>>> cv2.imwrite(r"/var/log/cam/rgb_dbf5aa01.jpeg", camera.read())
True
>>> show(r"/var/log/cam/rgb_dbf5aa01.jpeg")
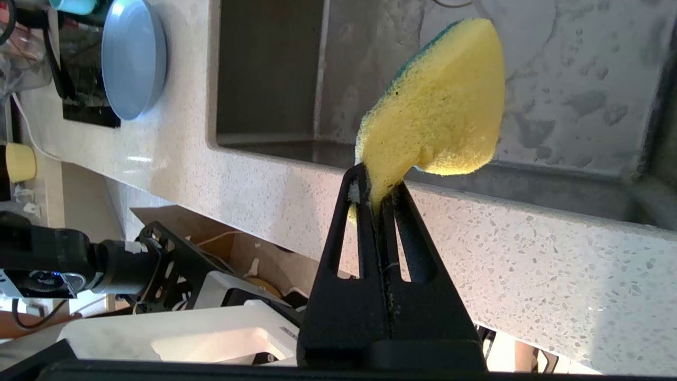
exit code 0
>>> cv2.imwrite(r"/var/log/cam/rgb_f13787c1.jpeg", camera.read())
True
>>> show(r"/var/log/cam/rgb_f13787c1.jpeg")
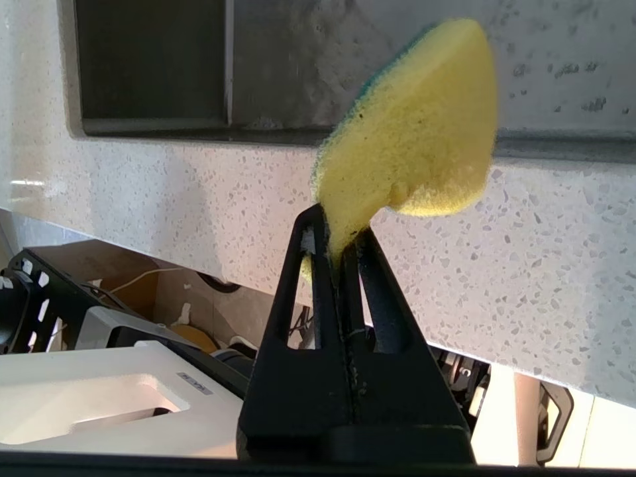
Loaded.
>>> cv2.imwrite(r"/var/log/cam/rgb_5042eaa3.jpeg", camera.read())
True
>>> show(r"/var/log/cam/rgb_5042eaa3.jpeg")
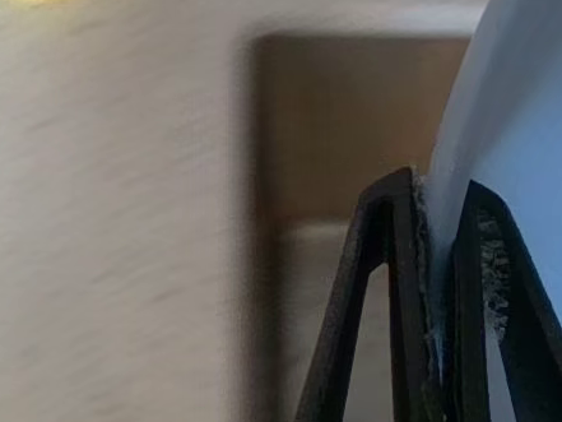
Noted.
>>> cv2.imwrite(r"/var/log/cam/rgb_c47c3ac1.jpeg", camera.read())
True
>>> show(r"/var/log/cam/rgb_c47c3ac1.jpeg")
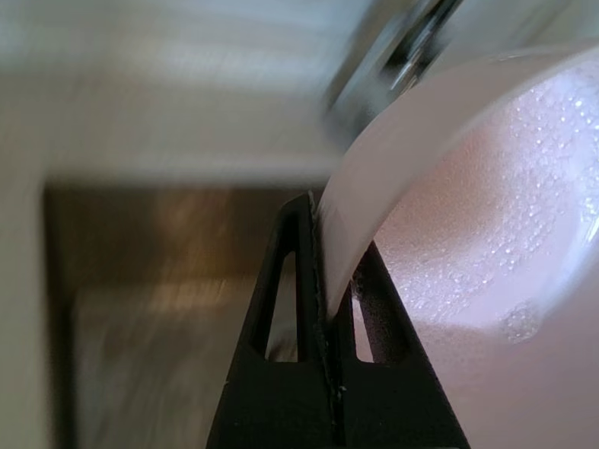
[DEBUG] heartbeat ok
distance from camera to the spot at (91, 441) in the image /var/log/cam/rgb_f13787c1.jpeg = 24.0 centimeters
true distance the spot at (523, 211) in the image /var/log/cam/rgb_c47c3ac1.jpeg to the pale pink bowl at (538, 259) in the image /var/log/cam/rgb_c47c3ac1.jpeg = 2.3 centimeters
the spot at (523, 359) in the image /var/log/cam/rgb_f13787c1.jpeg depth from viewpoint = 20.9 centimeters
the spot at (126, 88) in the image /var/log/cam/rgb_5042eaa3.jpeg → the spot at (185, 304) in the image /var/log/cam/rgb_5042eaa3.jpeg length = 8.9 centimeters
